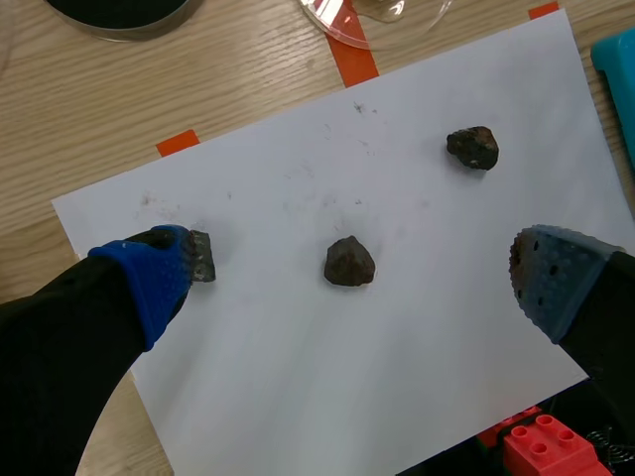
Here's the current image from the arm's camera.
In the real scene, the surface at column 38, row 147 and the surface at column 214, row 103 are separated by 87 mm, point to point.
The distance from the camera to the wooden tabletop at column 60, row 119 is 187 mm.
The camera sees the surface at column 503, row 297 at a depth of 225 mm.
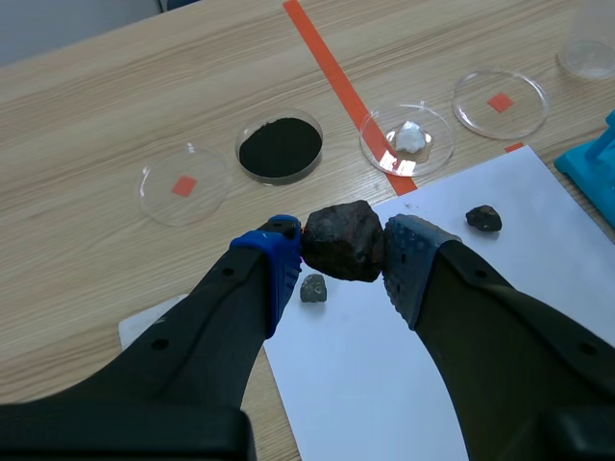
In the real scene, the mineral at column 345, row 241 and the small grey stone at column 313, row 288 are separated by 161 mm, point to point.
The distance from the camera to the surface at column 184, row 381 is 72 mm.
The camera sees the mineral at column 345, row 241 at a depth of 138 mm.
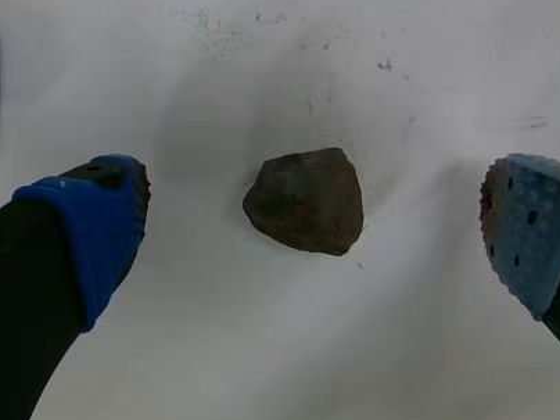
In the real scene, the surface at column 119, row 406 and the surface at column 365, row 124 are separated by 104 mm, point to point.
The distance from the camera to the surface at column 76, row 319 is 98 mm.
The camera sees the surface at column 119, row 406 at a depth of 154 mm.
